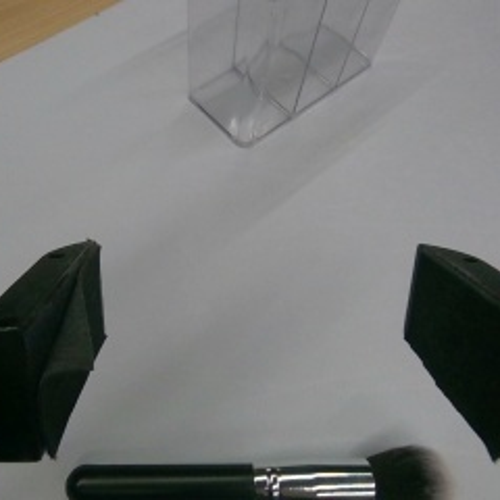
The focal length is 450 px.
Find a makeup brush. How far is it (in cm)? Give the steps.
Position in the image: (403, 473)
Endpoints: (73, 472), (442, 472)
Size in pixels = 442 - 73 = 369 px
Physical size ≈ 16.2 cm
Distance = focal length · physical size / size in pixels = 450 · 16.2 / 369 = 19.8 cm
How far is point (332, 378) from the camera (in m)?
0.23
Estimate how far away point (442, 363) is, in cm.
8.7
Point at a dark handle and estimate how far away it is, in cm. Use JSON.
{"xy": [98, 482], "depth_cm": 18.9}
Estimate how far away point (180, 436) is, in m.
0.21
